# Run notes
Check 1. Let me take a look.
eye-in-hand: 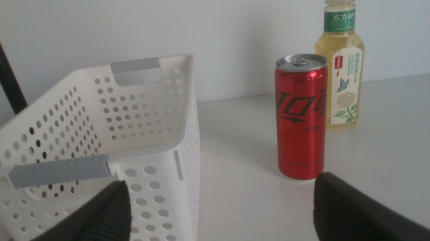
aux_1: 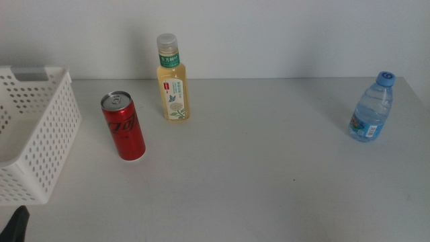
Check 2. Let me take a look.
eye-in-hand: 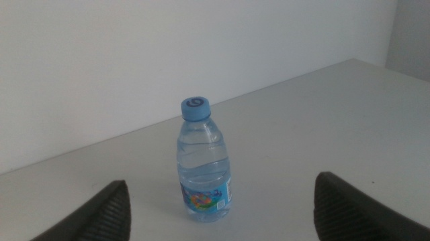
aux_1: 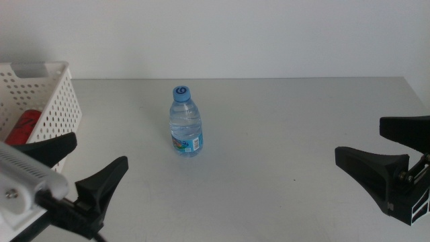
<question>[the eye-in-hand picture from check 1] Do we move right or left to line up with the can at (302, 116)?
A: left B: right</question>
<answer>B: right</answer>
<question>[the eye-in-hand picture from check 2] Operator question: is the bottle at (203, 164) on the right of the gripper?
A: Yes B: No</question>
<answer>B: No</answer>
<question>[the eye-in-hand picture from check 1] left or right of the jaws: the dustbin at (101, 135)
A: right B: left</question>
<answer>B: left</answer>
